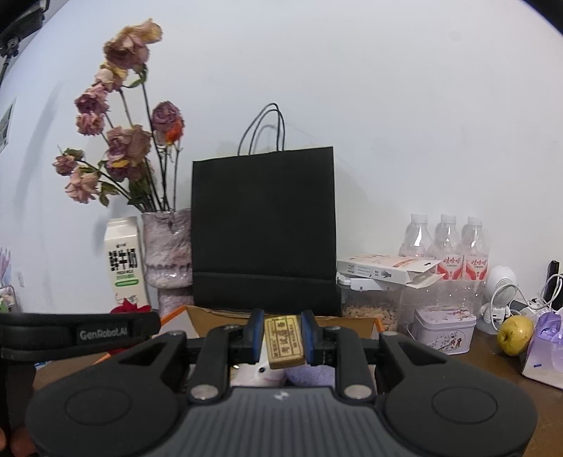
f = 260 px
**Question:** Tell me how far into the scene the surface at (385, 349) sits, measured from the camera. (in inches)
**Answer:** 3.1in

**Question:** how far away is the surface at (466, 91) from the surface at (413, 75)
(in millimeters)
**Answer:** 125mm

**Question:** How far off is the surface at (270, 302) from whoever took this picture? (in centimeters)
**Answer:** 42.3cm

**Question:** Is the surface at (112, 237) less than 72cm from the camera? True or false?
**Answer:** True

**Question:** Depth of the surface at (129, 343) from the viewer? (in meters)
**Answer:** 0.119m

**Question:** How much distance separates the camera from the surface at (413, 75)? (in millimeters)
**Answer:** 392mm

